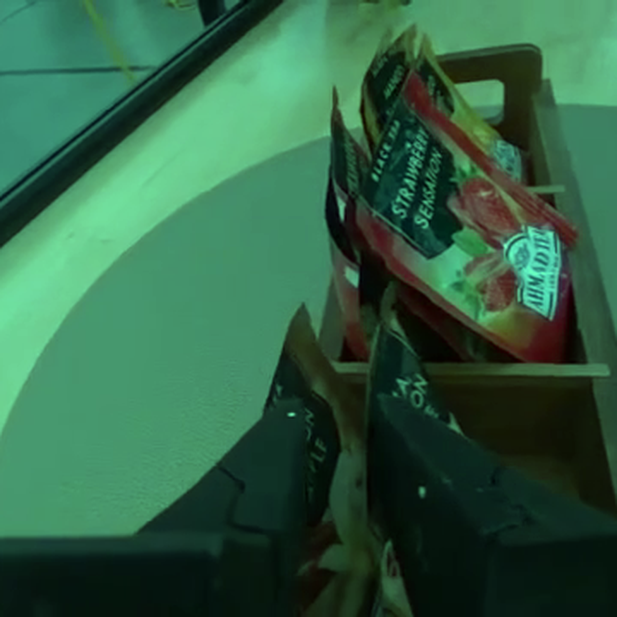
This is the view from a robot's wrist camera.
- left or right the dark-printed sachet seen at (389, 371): Right
